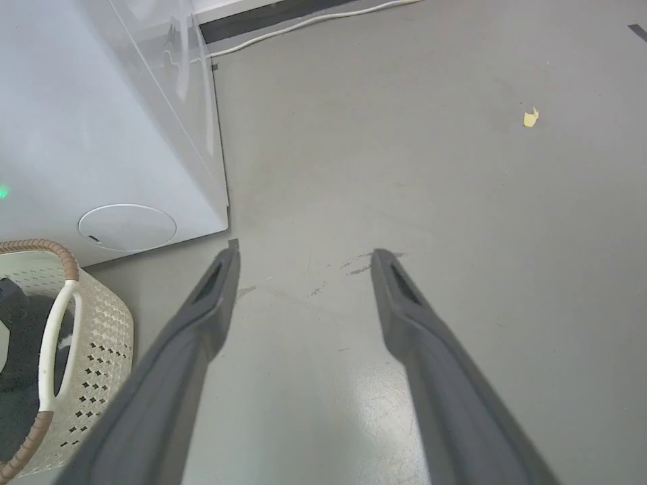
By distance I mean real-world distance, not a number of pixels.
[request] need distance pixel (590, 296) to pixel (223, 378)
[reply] 0.459m
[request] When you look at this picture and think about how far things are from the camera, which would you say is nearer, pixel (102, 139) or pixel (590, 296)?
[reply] pixel (102, 139)
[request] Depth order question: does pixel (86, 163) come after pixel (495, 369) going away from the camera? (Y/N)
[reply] N
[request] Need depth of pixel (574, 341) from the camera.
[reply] 0.397m
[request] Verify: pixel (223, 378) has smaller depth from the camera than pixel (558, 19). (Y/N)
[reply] Y
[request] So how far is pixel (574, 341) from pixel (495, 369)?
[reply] 0.100m
